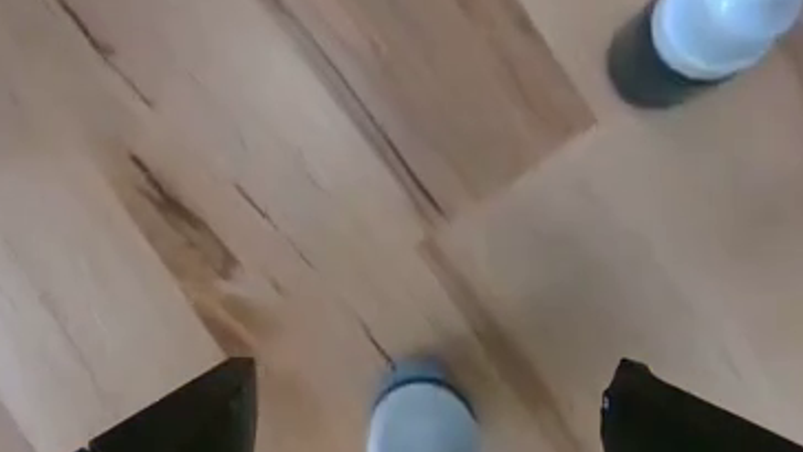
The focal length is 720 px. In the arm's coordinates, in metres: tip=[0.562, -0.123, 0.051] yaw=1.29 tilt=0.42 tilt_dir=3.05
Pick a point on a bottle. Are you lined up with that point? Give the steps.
Bottle: pixel (711, 25)
Spot straight below the gripper: (442, 395)
Offset right in the image ≈ 0.040 m
Offset up in the image ≈ 0.054 m
Image right, in the arm's axes = (cos(yaw), sin(yaw)) = (cos(1.29), sin(1.29)) = (0.277, 0.961)
Image up, in the arm's axes = (-sin(yaw), cos(yaw)) = (-0.961, 0.277)
Move = offset right * image right + offset up * image up = 0.040 * (0.277, 0.961) + 0.054 * (-0.961, 0.277) = (-0.041, 0.053) m
Target = tip + move = (0.562, -0.123) + (-0.041, 0.053) = (0.521, -0.070) m
Distance to move = sqrt((-0.041)^2 + 0.053^2) = 0.067 m
Lined up (within 0.02 m)? 0.067 >= 0.02, so no
